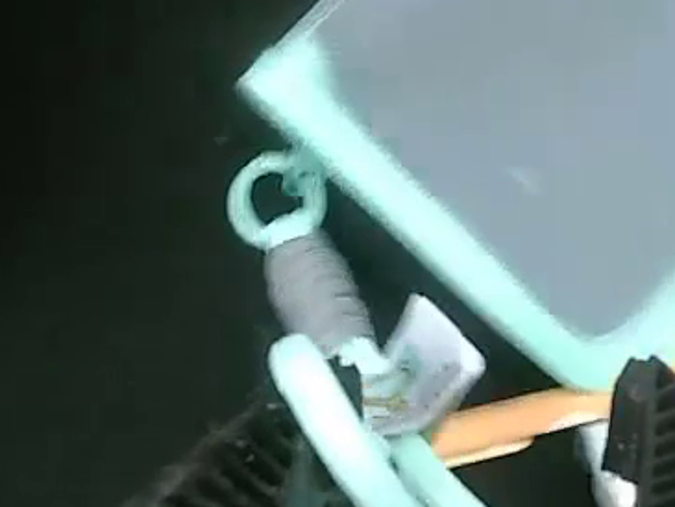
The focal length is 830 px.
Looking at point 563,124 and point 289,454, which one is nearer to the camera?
point 289,454

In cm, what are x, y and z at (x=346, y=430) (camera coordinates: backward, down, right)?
(-11.7, 2.5, 0.1)

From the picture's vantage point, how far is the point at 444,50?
0.204 m

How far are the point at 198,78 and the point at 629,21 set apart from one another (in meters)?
0.107

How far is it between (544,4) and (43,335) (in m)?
0.147

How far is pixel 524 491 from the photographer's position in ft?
0.723

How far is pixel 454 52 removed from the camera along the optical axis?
20.4 cm

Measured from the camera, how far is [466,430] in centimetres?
21.0

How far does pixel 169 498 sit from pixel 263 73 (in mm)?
123

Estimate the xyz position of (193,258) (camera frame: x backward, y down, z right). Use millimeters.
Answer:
(-212, 1, -35)

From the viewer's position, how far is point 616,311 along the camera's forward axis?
0.697 feet

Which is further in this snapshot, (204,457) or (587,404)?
(587,404)

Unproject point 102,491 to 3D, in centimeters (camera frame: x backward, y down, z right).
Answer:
(-21.9, 6.0, -5.9)

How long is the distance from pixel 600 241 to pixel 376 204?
6.0 centimetres

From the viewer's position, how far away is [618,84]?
8.10 inches

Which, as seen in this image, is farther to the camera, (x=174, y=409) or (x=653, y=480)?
(x=174, y=409)

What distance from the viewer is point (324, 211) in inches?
8.26

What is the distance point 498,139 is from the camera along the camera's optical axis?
0.679 ft

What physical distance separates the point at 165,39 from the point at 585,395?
13.5cm

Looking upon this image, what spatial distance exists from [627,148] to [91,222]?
13.4 cm

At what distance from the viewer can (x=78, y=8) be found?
204 millimetres
